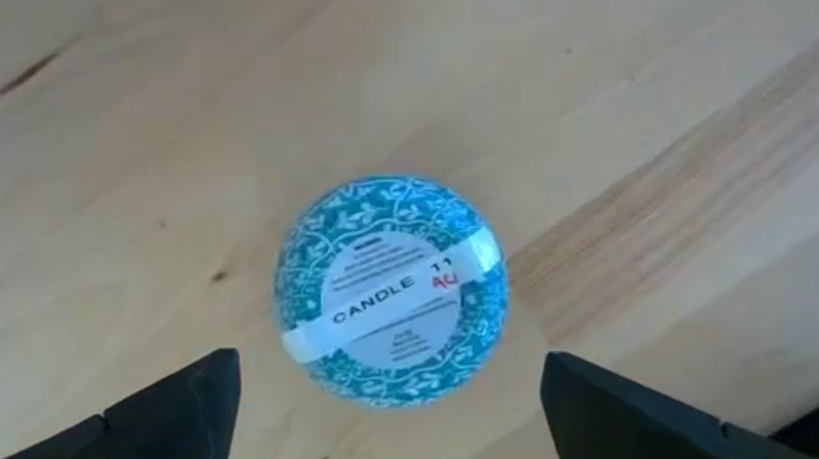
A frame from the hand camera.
Tell me how wide the pale blue patterned round holder near (392, 275) is. Answer in centimetres. No need to be exact. Answer in JSON.

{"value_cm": 6}

distance camera the pale blue patterned round holder near (392, 275)
Answer in centimetres. No need to be exact. Answer in JSON.

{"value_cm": 13}

